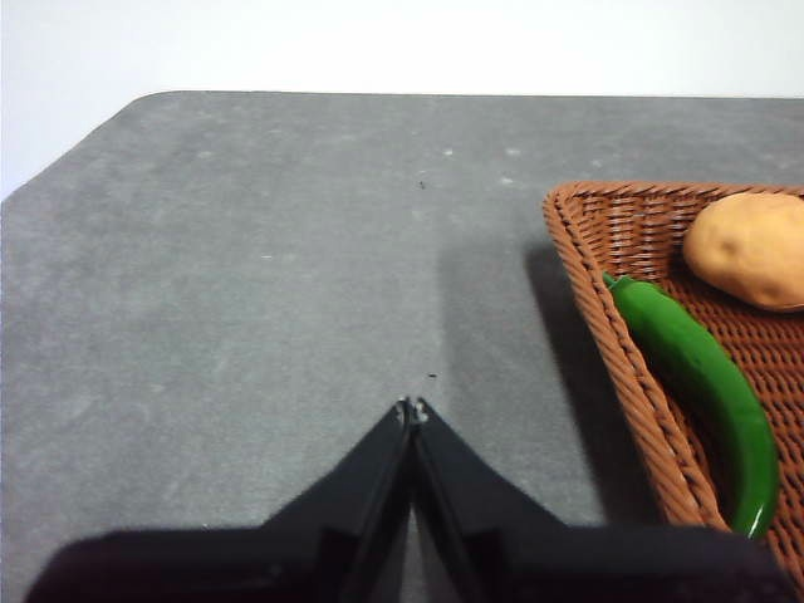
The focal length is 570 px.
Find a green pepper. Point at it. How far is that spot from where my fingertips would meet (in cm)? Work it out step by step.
Where the fingertips would meet: at (411, 417), depth ~ 13.3 cm
Green pepper: at (697, 383), depth ~ 25.7 cm
Ahead = object depth - fingertip depth = 25.7 - 13.3 = 12.4 cm
Right of the fingertips ~ 12.8 cm
Down from the fingertips ~ 1.0 cm
Total distance = sqrt(ahead**2 + right**2 + down**2) = sqrt(12.4**2 + 12.8**2 + 1.0**2) = 17.8 cm
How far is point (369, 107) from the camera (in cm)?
68.0
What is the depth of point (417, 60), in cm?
70.6
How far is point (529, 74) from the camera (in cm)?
72.1
